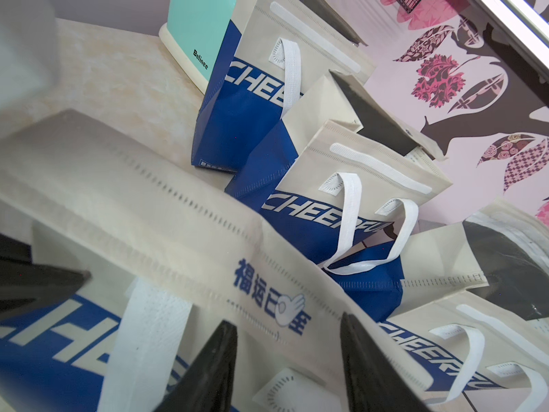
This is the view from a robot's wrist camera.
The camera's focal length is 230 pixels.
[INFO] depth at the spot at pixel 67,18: 464mm
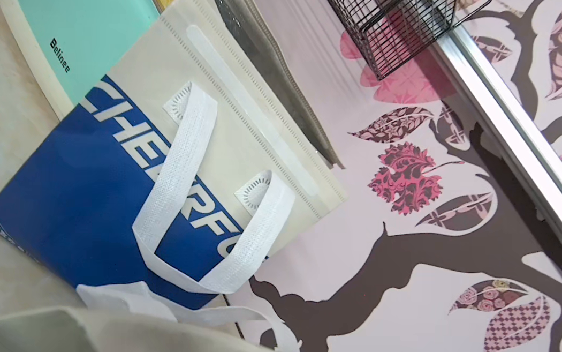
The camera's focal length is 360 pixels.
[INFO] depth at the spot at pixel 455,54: 456mm
